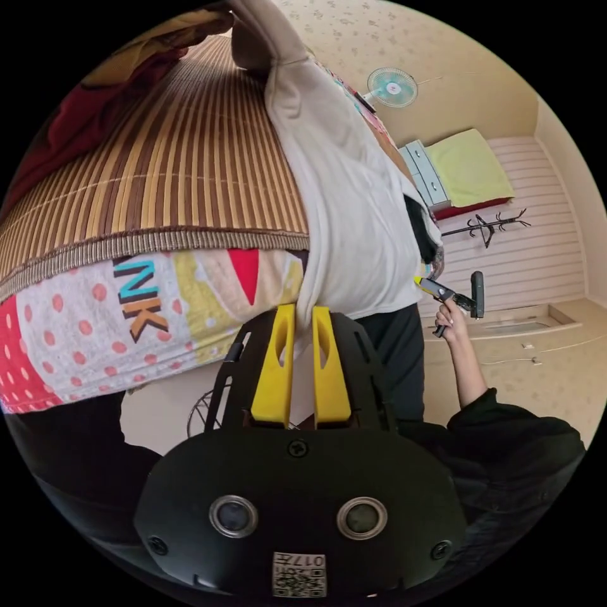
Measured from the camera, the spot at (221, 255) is 15.0 centimeters away.
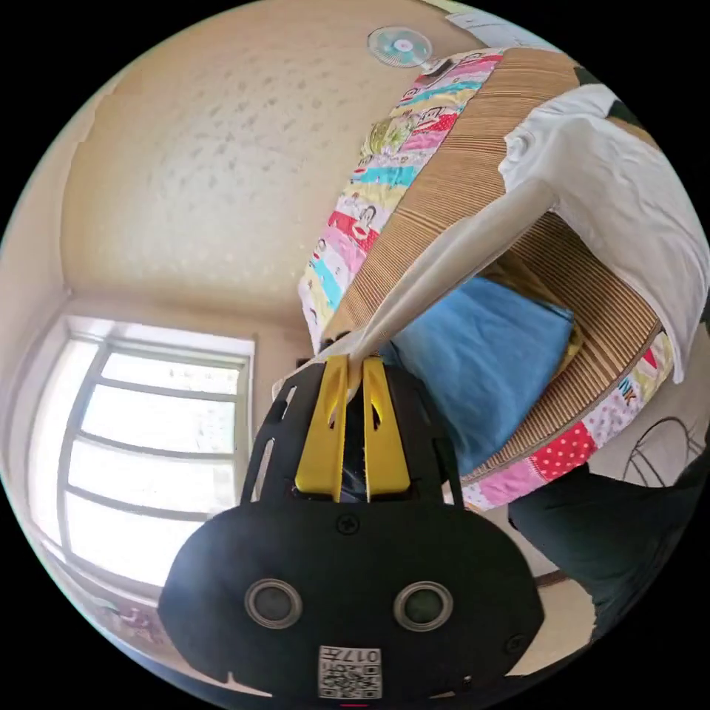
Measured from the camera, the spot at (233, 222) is 155.9 centimeters away.
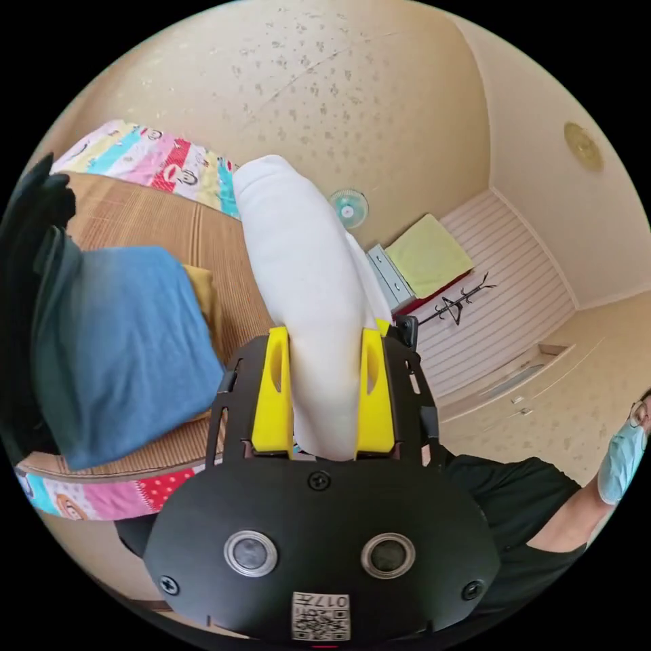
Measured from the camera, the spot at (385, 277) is 327.0 centimeters away.
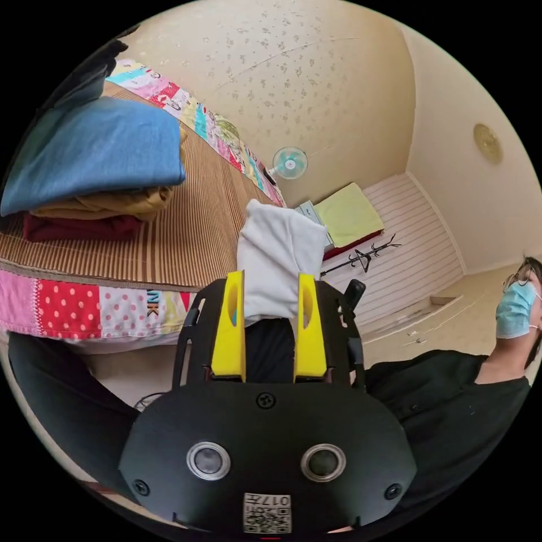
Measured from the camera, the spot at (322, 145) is 213.9 centimeters away.
